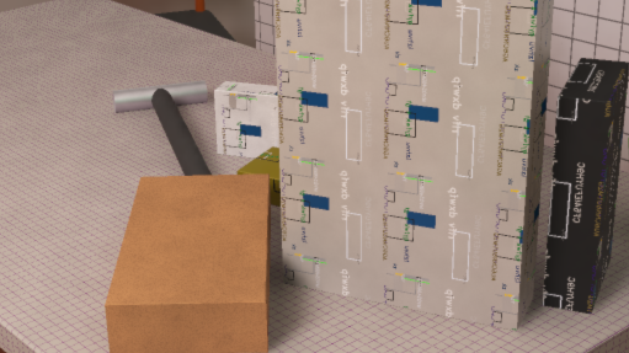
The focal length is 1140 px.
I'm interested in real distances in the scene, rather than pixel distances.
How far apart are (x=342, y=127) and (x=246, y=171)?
24.2 centimetres

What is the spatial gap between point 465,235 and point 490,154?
0.233 feet

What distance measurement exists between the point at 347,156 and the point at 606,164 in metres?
0.192

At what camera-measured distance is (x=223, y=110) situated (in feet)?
3.915

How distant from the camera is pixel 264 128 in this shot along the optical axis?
3.891 ft

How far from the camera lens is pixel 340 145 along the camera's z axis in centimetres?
88.5

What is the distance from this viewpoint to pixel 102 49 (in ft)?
5.132

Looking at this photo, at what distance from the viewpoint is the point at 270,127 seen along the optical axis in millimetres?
1183

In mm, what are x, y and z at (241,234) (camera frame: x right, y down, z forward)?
(-60, 48, 943)

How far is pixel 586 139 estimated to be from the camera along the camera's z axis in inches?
33.64

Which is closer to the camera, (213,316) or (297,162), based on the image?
(213,316)

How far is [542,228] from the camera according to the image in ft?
3.438

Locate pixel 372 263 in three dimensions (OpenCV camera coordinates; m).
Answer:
(0.046, 0.070, 0.916)

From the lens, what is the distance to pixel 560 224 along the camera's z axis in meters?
0.889

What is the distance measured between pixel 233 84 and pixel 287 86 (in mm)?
326

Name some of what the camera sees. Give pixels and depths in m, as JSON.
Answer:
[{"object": "box", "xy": [412, 123], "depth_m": 0.853}, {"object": "hammer", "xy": [170, 117], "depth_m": 1.251}]
